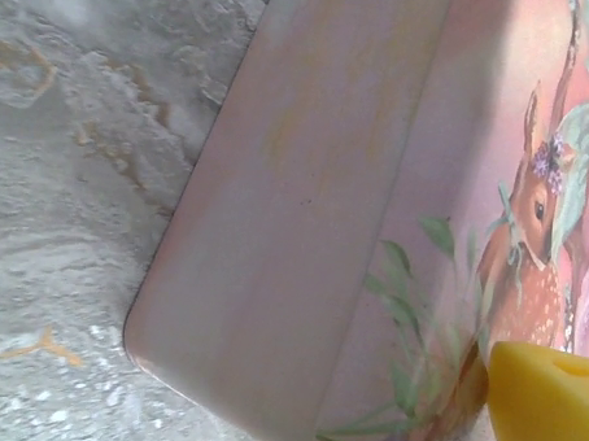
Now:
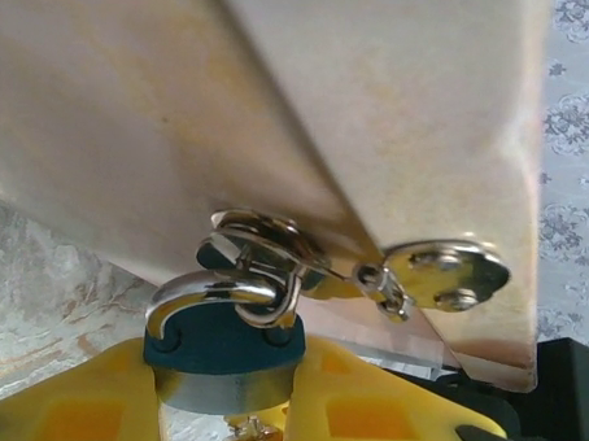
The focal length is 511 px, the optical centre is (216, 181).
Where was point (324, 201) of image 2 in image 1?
out of view
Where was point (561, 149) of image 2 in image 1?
out of view
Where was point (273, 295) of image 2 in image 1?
out of view
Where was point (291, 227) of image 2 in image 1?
out of view
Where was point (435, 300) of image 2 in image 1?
out of view
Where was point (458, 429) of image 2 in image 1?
on the gripper
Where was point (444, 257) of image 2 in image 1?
out of view
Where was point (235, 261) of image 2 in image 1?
out of view
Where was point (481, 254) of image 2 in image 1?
out of view
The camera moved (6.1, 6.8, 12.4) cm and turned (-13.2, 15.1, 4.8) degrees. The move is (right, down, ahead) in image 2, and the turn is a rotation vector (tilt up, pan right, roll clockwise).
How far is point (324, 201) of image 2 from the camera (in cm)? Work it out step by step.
In image 1: out of view, so can't triangulate
Estimated depth ≈ 6.5 cm
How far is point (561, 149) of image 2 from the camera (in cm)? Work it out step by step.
In image 1: out of view, so can't triangulate
Estimated depth ≈ 53.2 cm
